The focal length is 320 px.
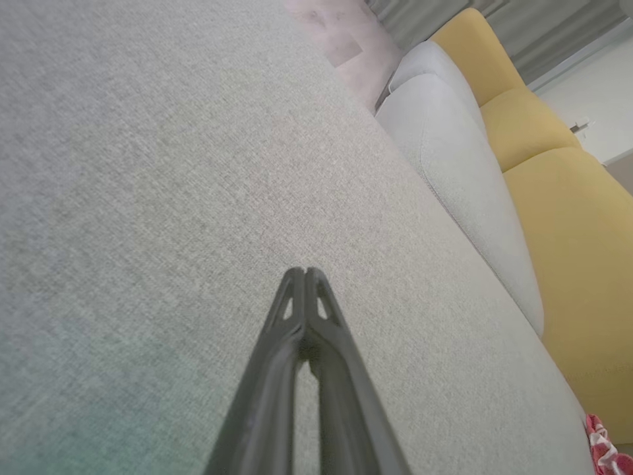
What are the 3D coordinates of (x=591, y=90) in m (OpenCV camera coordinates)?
(1.851, -0.996, 2.204)

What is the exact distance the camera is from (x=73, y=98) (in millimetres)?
127

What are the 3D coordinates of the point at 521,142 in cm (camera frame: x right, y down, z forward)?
(100.9, -46.8, 162.2)

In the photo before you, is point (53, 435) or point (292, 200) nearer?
point (53, 435)

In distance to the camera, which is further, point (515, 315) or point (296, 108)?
point (515, 315)

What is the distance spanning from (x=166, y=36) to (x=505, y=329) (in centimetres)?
40.0

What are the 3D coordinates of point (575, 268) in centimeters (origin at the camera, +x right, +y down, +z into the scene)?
(71.5, 8.5, 89.6)

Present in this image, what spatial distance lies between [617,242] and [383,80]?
1.681 meters

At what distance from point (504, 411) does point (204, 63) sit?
0.342 metres

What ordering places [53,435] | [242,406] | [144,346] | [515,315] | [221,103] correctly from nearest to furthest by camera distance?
[242,406] → [53,435] → [144,346] → [221,103] → [515,315]

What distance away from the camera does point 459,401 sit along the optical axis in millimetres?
224

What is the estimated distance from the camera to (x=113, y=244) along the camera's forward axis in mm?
116

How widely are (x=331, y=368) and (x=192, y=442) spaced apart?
7.6 cm

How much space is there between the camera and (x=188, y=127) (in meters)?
0.161

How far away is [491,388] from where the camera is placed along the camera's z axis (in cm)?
26.5

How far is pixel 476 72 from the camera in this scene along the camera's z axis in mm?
2401

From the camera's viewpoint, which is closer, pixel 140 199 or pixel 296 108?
pixel 140 199

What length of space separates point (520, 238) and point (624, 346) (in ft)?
1.090

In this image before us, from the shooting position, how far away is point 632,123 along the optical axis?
166.7 cm

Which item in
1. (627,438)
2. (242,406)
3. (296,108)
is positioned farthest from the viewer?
(627,438)

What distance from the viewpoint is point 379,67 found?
221.3 centimetres

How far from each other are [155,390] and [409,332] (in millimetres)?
161

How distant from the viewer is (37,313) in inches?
3.71
